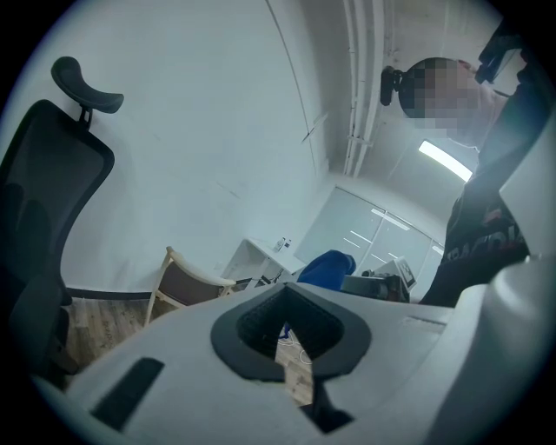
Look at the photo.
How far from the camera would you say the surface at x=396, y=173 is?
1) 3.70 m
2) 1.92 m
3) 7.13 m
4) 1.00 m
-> 2
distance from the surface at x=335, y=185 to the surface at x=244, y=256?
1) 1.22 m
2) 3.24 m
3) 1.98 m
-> 3
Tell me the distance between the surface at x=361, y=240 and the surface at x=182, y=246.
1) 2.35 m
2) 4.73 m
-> 1
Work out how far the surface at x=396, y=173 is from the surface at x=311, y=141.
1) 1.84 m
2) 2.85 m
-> 1
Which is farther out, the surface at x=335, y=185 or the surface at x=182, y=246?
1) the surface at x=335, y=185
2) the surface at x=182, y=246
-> 1
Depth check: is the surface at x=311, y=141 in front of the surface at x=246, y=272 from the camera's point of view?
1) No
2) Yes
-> 2
